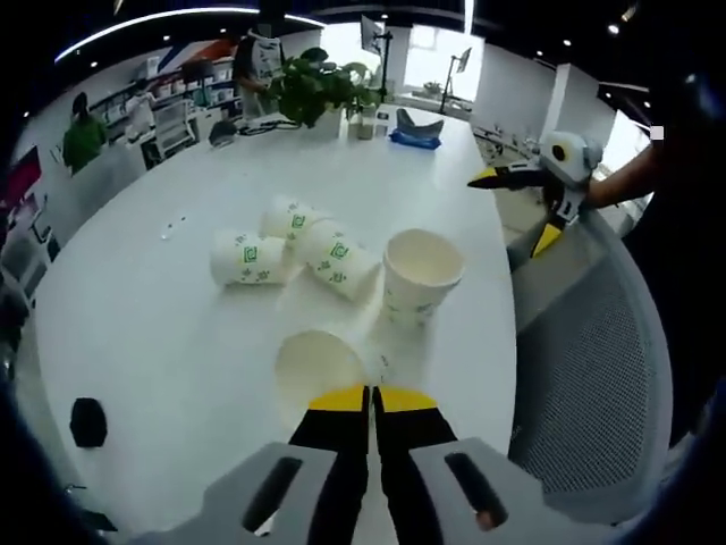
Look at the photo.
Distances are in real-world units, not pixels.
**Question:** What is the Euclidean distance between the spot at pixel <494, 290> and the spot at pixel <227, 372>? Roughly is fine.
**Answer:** approx. 0.35 m

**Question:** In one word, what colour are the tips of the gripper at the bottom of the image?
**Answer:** Yellow

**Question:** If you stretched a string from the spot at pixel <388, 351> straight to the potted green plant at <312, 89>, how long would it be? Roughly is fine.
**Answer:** approx. 0.71 m

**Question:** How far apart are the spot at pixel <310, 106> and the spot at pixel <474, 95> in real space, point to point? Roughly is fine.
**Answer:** approx. 5.05 m

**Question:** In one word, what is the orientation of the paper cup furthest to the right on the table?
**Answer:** Upright

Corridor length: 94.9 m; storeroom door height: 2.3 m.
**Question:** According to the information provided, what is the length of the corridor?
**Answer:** The corridor is 94.9 m long.

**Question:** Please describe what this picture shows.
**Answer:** The picture shows a fisheye view of a gripper with yellow tips above a white table bearing several paper cups with green markings, while a second gripper is held at the right and a leafy plant stands towards the back.

